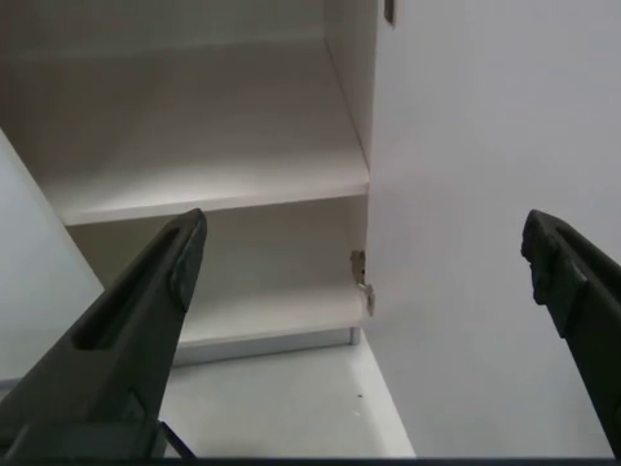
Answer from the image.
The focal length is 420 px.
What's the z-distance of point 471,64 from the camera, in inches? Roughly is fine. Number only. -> 10
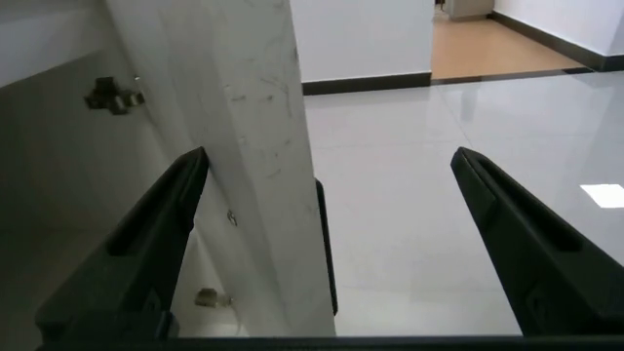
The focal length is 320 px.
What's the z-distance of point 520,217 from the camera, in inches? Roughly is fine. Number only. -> 3
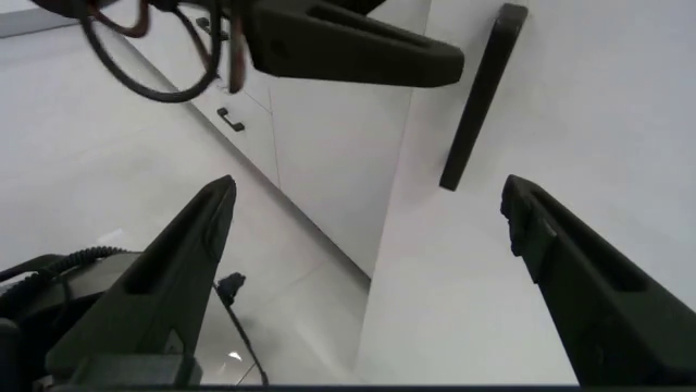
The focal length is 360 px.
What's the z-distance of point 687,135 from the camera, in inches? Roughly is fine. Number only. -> 9
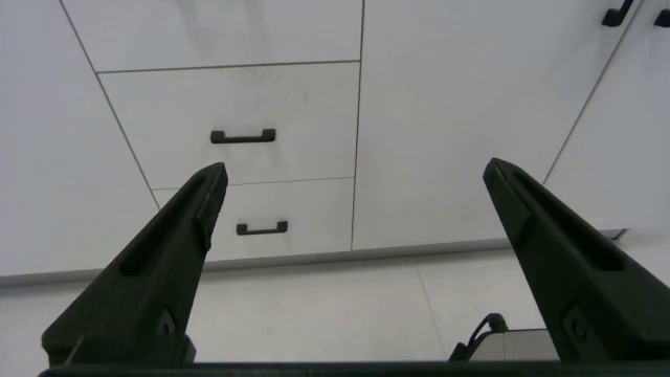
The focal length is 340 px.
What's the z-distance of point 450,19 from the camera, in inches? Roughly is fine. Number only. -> 19
